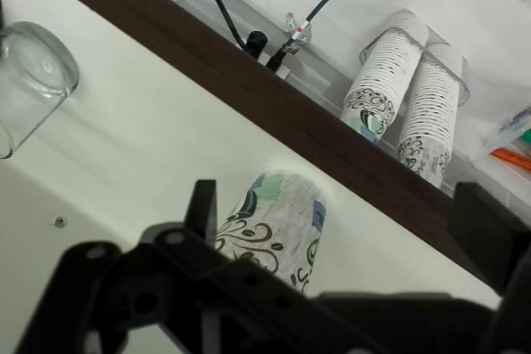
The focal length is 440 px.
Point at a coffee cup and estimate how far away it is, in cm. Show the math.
Pixel: (276, 218)
Opposite edges: (239, 203), (319, 242)
Span in pixels = sqrt((319 - 239)**2 + (242 - 203)**2) = 89 px
True span ~ 6.3 cm
Distance = focal length * true span / span in pixels = 440 * 6.3 / 89 = 31.1 cm
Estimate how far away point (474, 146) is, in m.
0.996
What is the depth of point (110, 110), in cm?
37.6
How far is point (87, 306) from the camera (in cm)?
8.9
